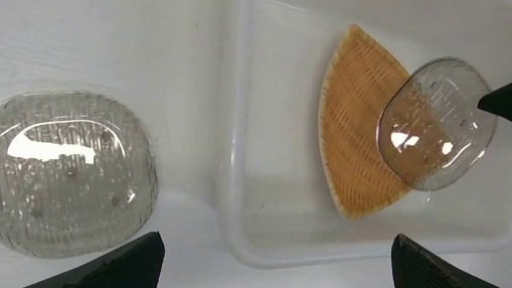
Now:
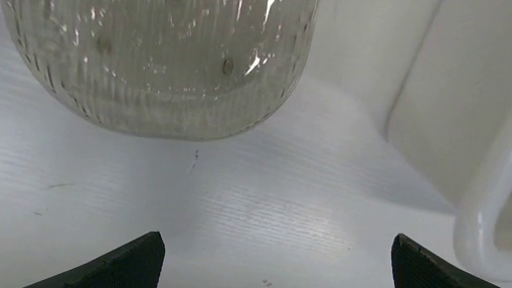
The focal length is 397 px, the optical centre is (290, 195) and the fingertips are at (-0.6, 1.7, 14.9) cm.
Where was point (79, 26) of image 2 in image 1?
[21, 208]
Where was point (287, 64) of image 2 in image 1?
[149, 189]
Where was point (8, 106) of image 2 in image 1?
out of view
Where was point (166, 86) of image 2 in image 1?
[81, 224]
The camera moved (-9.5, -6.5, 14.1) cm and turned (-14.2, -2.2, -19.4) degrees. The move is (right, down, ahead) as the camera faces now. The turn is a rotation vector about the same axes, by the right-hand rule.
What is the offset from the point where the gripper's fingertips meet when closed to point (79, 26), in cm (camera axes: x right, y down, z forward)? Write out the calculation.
Same point in image 1: (21, 208)
Lens distortion: small, but the point shifts too little to triangulate reliably
Estimated depth ≈ 19.2 cm
Right of the camera ≈ -10.3 cm
Down from the camera ≈ -8.3 cm
Offset = (right, down, depth) − fingertips = (-10.3, -8.3, 19.2) − (-0.6, 1.7, 14.9) = (-9.7, -10.0, 4.3) cm
Would the fingertips close on that exact spot? no
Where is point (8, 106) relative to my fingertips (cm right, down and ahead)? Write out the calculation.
Same point in image 1: out of view, so can't triangulate
Estimated depth ≈ 19.5 cm
Right of the camera ≈ -14.1 cm
Down from the camera ≈ -4.4 cm
Offset = (right, down, depth) − fingertips = (-14.1, -4.4, 19.5) − (-0.6, 1.7, 14.9) = (-13.5, -6.1, 4.6) cm
Would the fingertips close on that exact spot? no
